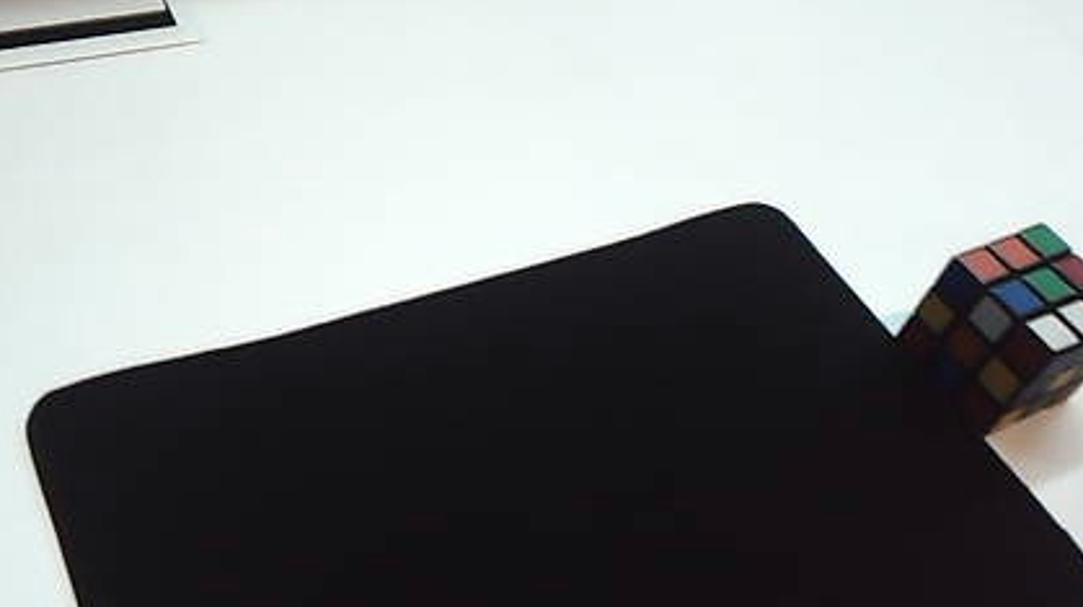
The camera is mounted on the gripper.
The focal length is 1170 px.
Any idea how wide the cube is?
(A) 3.0 inches
(B) 4.2 inches

(A) 3.0 inches

How far is the cube from me, looking through this camera?
(A) 8.4 inches
(B) 18.5 inches
(C) 40.6 inches

(B) 18.5 inches

